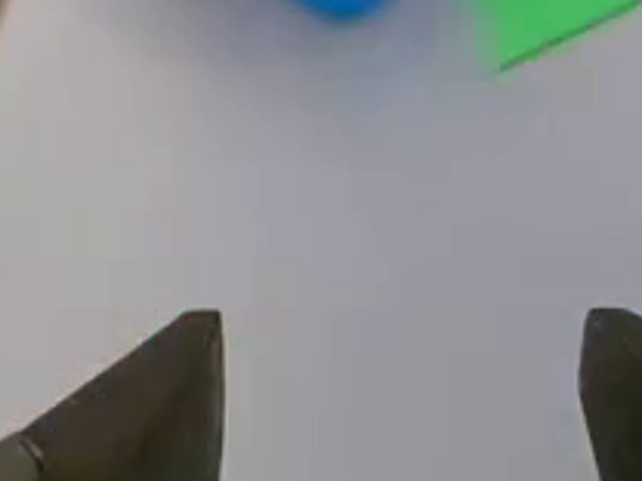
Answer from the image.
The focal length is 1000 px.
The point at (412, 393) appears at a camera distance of 0.267 m.
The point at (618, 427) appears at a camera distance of 0.097 m.
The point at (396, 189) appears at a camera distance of 0.309 m.
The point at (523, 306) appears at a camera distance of 0.269 m.
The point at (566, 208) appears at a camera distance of 0.282 m.
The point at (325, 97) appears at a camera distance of 0.345 m.
